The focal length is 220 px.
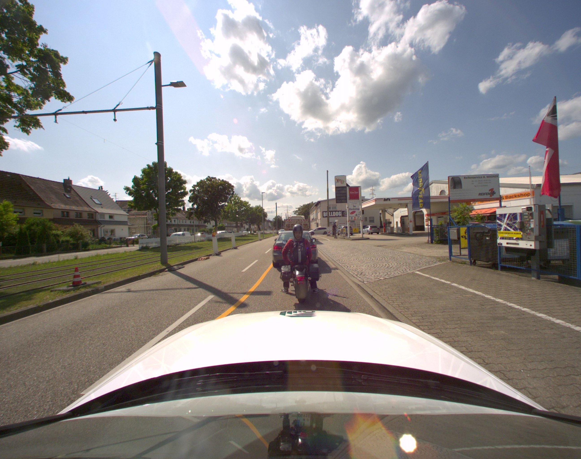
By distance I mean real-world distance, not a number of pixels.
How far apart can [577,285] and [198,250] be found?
19550 millimetres

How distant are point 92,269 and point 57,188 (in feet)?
121

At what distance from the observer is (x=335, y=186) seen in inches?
999

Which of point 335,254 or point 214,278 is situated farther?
point 335,254

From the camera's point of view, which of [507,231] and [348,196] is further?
[348,196]

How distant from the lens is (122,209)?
4834 cm

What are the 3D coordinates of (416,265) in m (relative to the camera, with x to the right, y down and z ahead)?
(4.26, 1.29, 7.59)

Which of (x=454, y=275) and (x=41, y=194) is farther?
(x=41, y=194)

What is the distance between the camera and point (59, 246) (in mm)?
23269

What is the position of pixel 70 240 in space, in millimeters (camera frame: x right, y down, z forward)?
(-24005, 1268, 23253)

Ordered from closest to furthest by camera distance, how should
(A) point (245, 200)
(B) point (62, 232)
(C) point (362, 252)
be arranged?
(C) point (362, 252), (B) point (62, 232), (A) point (245, 200)

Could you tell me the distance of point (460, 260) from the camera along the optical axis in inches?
334

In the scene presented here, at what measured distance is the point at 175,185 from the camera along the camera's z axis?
2447 cm

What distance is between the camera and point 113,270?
9780mm

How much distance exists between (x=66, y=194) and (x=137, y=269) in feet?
129

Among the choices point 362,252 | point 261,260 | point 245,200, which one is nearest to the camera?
point 261,260

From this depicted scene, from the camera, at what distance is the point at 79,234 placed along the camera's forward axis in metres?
24.1

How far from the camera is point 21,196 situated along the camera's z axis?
28.0 meters

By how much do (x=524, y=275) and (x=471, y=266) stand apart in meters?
1.28

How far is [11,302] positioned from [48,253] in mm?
22442

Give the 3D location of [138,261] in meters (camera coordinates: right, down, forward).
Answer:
(-9.28, 1.93, 12.90)

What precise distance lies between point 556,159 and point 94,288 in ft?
53.8

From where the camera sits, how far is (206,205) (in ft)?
127
